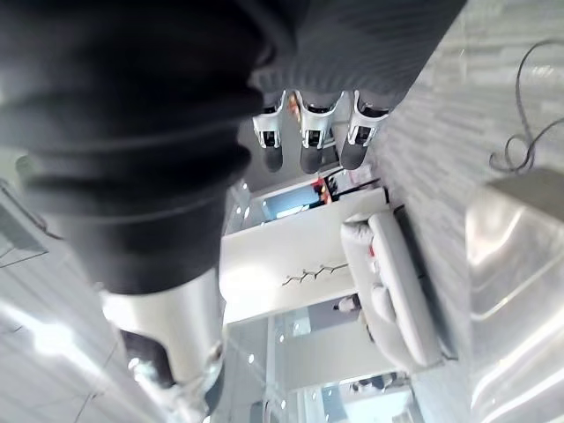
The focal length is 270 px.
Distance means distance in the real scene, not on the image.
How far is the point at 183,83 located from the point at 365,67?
0.197 feet

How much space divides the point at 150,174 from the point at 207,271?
0.04 metres

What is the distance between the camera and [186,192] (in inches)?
2.65

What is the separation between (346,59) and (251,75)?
1.27 inches

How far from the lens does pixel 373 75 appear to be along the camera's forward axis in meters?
0.11

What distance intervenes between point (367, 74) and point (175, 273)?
0.11 metres

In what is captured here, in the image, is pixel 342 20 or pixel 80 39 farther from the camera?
pixel 342 20

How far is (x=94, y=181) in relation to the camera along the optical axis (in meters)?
0.06

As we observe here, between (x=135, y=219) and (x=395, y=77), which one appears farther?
(x=395, y=77)

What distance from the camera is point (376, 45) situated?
0.08 m

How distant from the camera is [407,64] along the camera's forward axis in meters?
0.11

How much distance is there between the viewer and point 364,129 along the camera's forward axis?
0.15 meters

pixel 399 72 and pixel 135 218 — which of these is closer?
pixel 135 218

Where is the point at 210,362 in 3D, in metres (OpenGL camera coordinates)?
(-0.028, -0.061, -0.116)

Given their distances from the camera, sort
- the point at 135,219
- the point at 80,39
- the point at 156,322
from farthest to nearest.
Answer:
the point at 156,322
the point at 135,219
the point at 80,39

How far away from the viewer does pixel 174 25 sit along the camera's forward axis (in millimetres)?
50

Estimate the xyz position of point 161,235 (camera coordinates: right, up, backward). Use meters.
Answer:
(-0.030, -0.004, -0.072)

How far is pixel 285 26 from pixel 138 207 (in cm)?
5.5

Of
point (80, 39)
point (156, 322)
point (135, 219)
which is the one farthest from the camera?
point (156, 322)

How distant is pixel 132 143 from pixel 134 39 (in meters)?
0.02

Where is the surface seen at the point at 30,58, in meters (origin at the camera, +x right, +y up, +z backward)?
(-0.044, 0.029, -0.047)

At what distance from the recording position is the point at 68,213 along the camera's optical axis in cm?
6.4

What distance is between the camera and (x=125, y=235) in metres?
0.07
